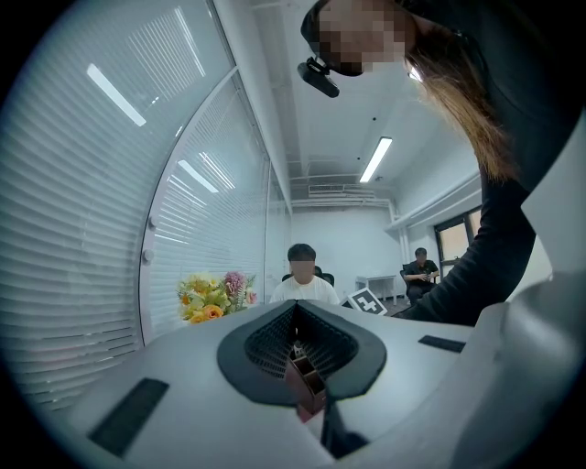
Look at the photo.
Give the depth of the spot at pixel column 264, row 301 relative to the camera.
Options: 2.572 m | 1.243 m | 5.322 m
1.243 m
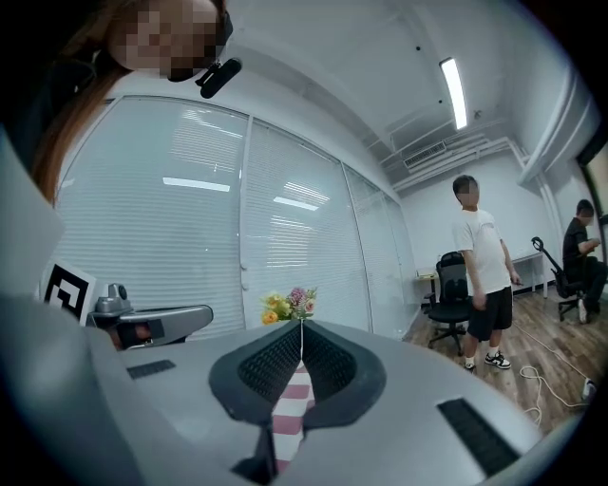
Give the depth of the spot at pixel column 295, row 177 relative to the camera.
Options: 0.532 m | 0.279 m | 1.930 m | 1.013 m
1.013 m
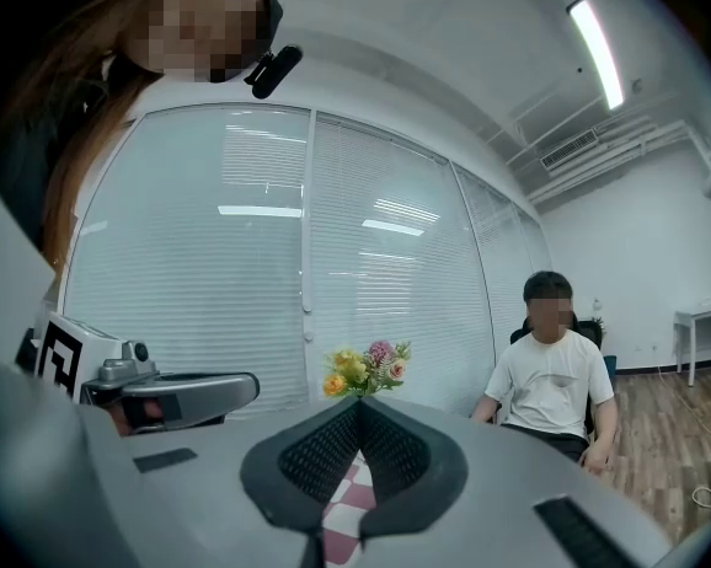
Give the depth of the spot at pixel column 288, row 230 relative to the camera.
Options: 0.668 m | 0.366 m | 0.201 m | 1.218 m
0.668 m
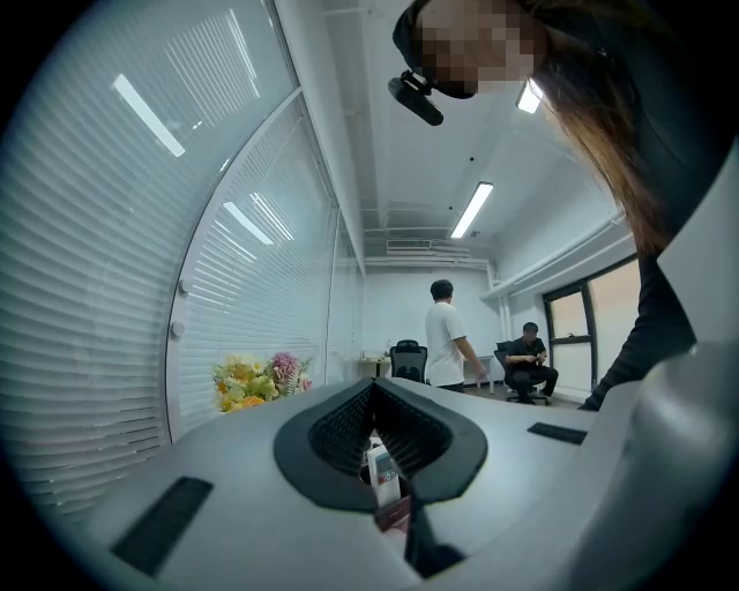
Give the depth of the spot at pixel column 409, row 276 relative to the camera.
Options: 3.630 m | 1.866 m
3.630 m
